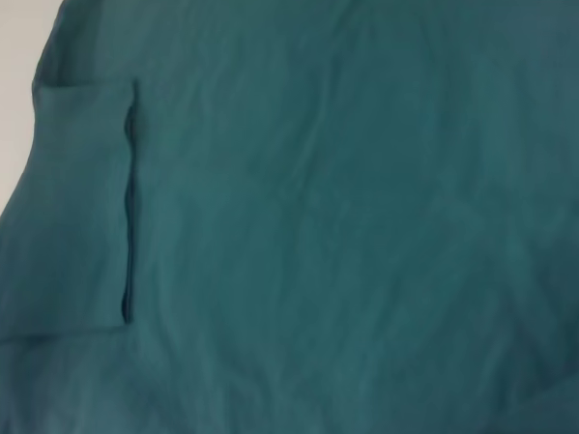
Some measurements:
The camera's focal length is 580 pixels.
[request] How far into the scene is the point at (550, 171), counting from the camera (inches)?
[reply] Looks like 11 inches.
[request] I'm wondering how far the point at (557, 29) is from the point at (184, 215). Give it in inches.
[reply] I get 10 inches.
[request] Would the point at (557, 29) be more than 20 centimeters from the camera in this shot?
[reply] Yes
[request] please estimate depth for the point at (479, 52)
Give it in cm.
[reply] Depth: 32 centimeters.
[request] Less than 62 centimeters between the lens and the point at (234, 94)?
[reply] Yes
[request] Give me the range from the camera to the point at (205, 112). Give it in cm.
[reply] Its depth is about 40 centimeters.
